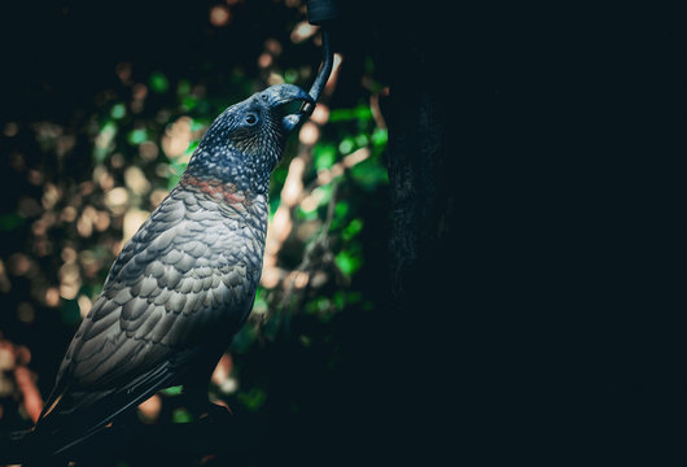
Depth of the bird from the viewer?
Maybe 16.8 inches.

Does the bird surpass 7 inches in width? Reply YES or NO.
NO.

how big is the bird lengthwise
About 16.5 inches, I think.

